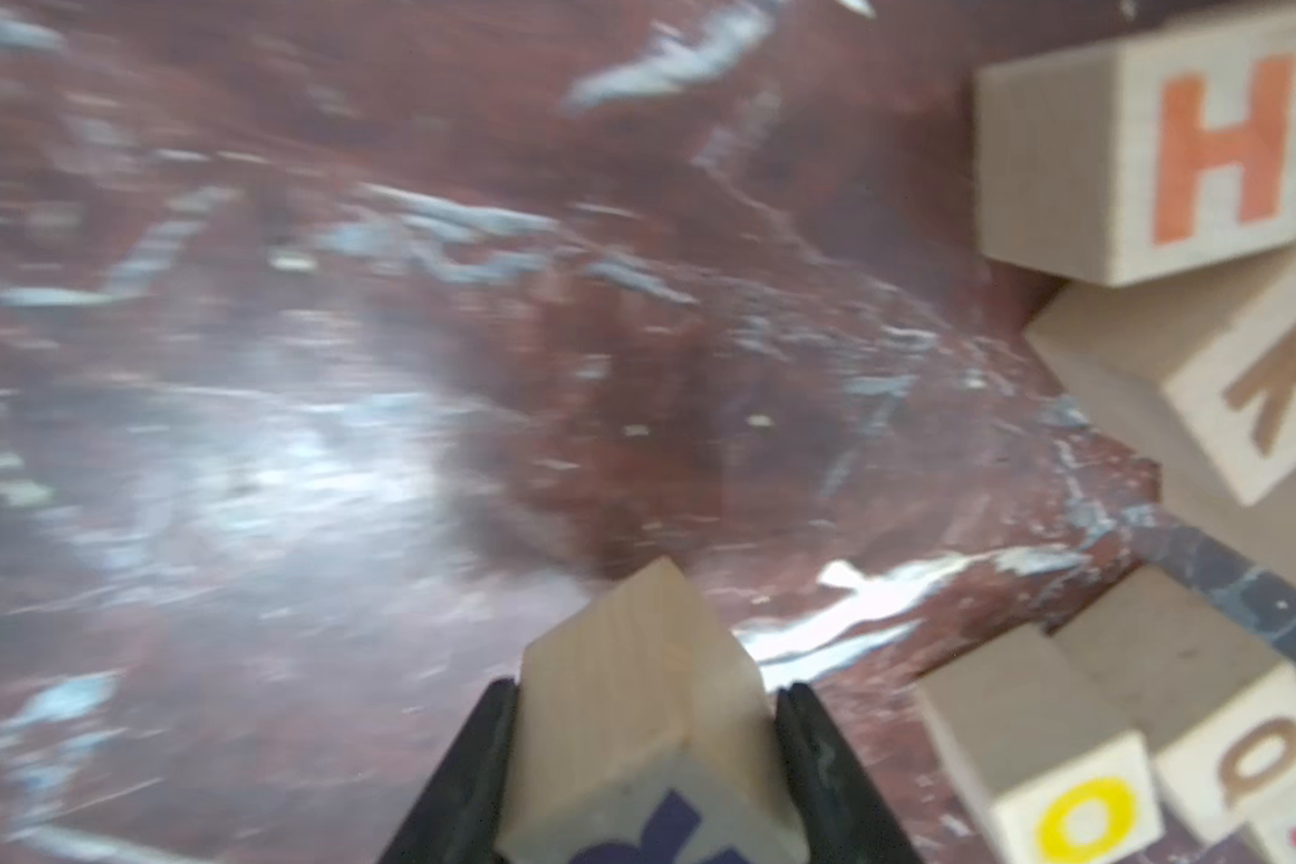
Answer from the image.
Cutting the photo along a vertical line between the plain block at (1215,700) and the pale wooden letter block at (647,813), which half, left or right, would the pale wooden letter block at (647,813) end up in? left
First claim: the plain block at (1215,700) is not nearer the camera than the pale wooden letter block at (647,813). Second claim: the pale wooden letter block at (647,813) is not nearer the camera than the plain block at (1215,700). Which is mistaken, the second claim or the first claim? the second claim
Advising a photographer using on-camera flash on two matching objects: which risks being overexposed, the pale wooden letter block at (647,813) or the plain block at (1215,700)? the pale wooden letter block
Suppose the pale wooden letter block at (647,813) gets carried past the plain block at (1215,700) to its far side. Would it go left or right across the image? right
